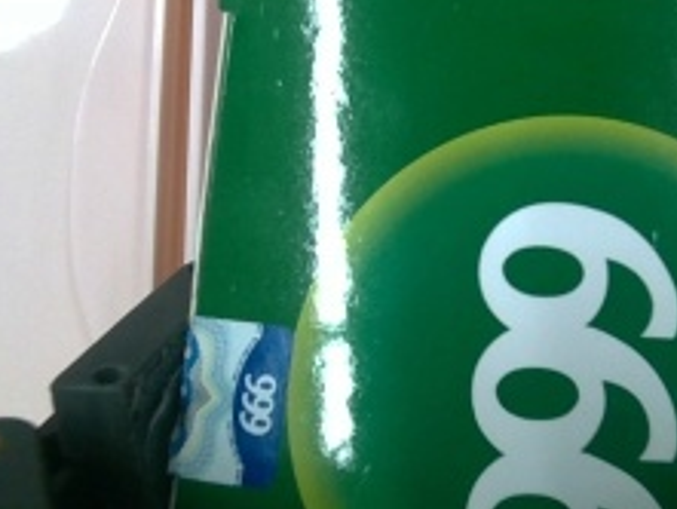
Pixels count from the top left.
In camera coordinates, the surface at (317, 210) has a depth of 74 mm.
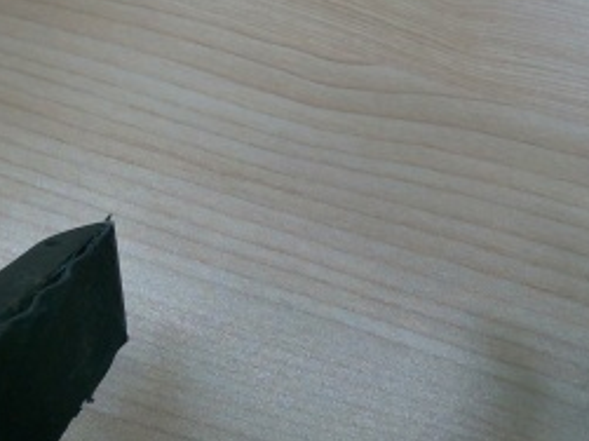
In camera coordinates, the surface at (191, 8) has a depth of 171 mm.
